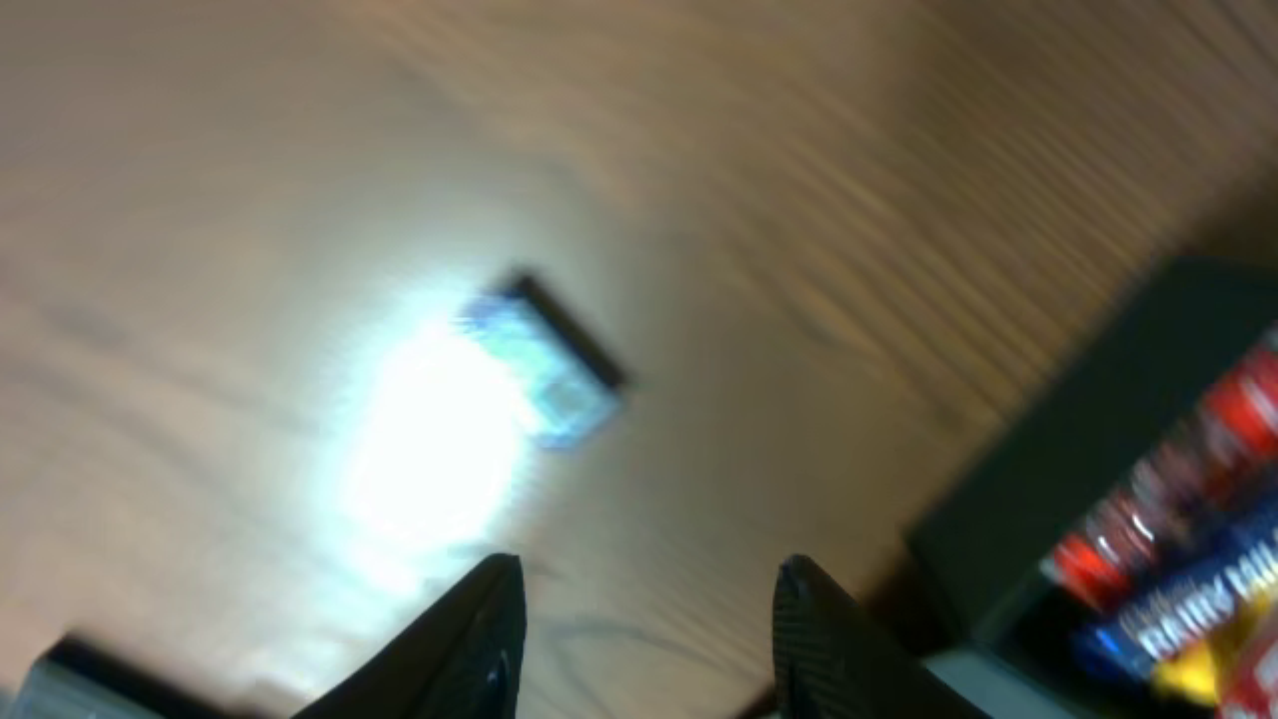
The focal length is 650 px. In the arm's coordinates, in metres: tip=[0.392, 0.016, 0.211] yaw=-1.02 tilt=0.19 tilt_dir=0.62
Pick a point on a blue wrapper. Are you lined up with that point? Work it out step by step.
Blue wrapper: pixel (1195, 600)
Going straight down, the gripper lands at: (648, 309)
Gap right in the image: about 0.227 m
Gap up in the image: about -0.103 m
Image right, in the arm's axes = (cos(yaw), sin(yaw)) = (cos(-1.02), sin(-1.02)) = (0.523, -0.852)
Image up, in the arm's axes = (-sin(yaw), cos(yaw)) = (0.852, 0.523)
Move = gap right * image right + gap up * image up = 0.227 * (0.523, -0.852) + (-0.103) * (0.852, 0.523) = (0.031, -0.247) m
Goal = tip + move = (0.392, 0.016) + (0.031, -0.247) = (0.423, -0.231) m
Length of the move = sqrt(0.031^2 + (-0.247)^2) = 0.249 m
Lined up (within 0.02 m)? 0.249 >= 0.02, so no
